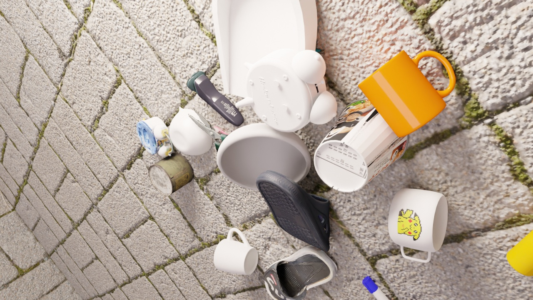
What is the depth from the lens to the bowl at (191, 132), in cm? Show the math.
Edge pixels: (190, 109), (190, 155)
True span parallel to the image plane: about 10.8 cm
Apparent span = 155 - 109 = 46 px
Focal length: about 380 px
Depth = focal length * true span / apparent span = 380 * 10.8 / 46 = 89.2 cm
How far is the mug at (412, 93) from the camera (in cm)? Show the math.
Edge pixels: (379, 114), (448, 60)
True span parallel to the image plane: about 12.1 cm
Apparent span = sqrt((448 - 379)^2 + (114 - 60)^2) = 88 px
Depth = focal length * true span / apparent span = 380 * 12.1 / 88 = 52.2 cm
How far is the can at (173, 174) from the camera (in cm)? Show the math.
Edge pixels: (152, 184), (189, 162)
True span parallel to the image plane: about 11.0 cm
Apparent span = sqrt((189 - 152)^2 + (184 - 162)^2) = 43 px
Depth = focal length * true span / apparent span = 380 * 11.0 / 43 = 97.2 cm
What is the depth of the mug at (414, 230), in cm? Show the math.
Edge pixels: (418, 189), (418, 261)
True span parallel to the image plane: about 11.5 cm
Apparent span = 261 - 189 = 72 px
Depth = focal length * true span / apparent span = 380 * 11.5 / 72 = 60.7 cm
